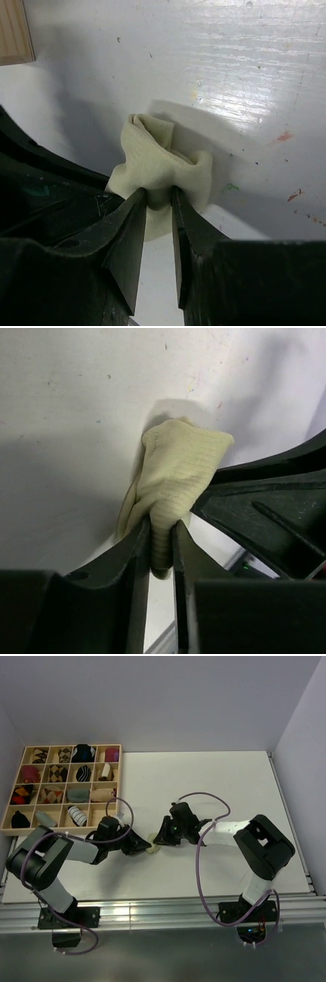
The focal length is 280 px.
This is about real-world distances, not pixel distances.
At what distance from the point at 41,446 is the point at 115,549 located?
0.043m

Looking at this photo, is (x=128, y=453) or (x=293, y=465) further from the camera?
(x=293, y=465)

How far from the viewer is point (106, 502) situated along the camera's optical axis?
0.447 ft

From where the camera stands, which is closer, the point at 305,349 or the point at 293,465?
the point at 293,465

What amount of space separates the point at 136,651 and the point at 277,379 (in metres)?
0.282

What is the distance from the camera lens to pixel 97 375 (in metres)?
0.102

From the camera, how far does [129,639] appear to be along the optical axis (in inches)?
3.04

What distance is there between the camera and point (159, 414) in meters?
0.141

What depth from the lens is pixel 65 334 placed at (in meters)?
0.086

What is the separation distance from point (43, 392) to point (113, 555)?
5.6 cm

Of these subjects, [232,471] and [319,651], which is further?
[232,471]

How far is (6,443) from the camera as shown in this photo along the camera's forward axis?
85mm

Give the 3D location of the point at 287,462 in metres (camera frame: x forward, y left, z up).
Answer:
(0.167, -0.075, 0.017)

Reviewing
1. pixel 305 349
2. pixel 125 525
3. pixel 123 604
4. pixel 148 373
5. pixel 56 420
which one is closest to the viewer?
pixel 123 604

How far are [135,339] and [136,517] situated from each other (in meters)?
0.081

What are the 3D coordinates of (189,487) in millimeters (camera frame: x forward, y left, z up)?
(139, -13, 2)

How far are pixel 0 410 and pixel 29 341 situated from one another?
0.068 feet

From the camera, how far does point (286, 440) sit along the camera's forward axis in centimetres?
45.5

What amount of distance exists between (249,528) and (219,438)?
5.4cm

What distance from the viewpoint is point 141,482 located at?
0.141 meters

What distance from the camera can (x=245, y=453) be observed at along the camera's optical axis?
0.963 ft

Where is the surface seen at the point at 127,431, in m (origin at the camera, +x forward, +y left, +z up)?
(0.127, 0.016, 0.027)

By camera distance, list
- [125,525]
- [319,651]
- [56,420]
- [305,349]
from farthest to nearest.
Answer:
[305,349], [125,525], [56,420], [319,651]
